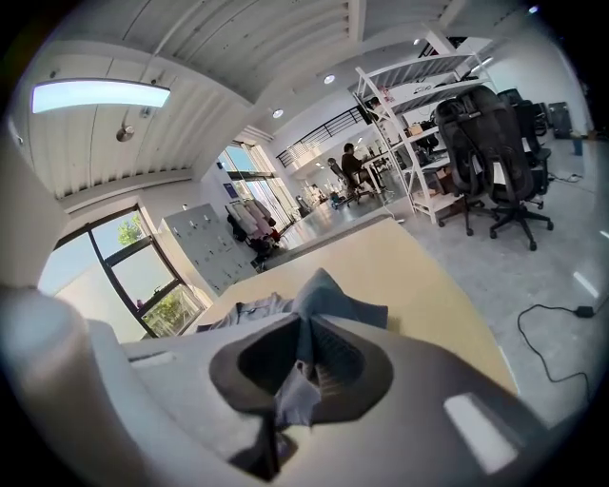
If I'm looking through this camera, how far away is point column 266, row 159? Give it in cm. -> 588.0
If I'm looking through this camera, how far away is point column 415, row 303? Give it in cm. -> 18.0
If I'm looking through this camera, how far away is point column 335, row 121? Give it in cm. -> 534.7
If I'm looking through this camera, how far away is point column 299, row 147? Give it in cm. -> 603.6
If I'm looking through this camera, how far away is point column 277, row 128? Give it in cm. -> 591.4
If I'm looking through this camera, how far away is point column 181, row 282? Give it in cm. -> 188.3
